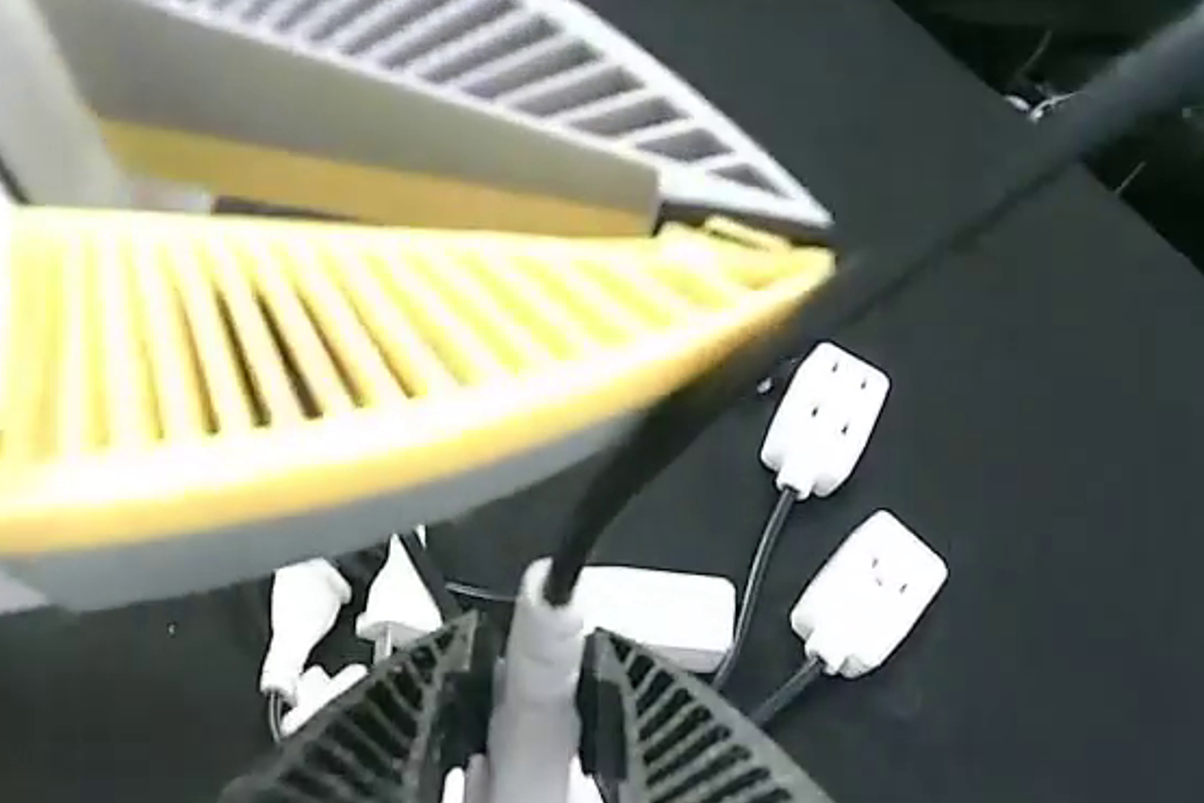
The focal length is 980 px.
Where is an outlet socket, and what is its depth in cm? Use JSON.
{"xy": [823, 419], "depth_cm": 33.4}
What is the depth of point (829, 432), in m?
0.330
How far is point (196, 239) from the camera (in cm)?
7.2
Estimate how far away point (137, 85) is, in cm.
8.6
